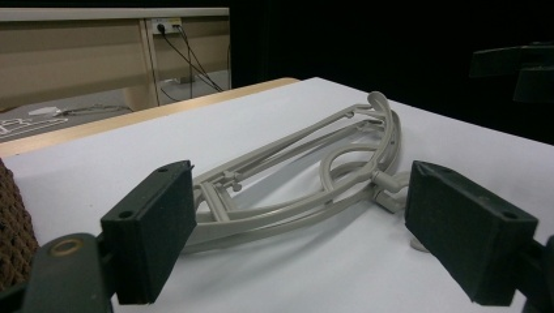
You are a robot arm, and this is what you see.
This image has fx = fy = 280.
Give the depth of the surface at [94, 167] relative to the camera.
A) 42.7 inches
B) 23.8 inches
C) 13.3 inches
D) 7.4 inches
C
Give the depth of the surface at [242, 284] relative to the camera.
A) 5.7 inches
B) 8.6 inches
B
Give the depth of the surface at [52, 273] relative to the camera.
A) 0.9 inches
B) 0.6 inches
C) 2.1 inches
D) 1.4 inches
C
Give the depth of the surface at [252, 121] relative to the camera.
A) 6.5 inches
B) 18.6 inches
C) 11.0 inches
B
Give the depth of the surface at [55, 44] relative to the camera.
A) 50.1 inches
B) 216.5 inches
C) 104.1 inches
A
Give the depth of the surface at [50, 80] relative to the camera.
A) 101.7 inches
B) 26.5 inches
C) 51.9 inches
C
